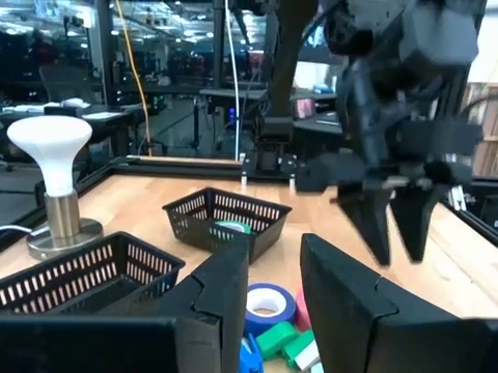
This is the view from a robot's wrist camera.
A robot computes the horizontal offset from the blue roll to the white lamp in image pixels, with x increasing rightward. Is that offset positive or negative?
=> negative
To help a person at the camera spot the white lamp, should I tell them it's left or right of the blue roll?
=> left
